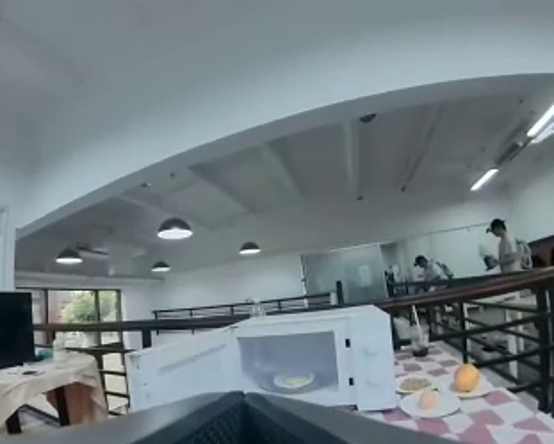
| closer to viewer the point at 469,152 vs the point at 68,156 | The point at 68,156 |
| dist the point at 68,156 to the point at 82,239 | 9.9 ft |
| the point at 82,239 depth value | 14.7 ft |
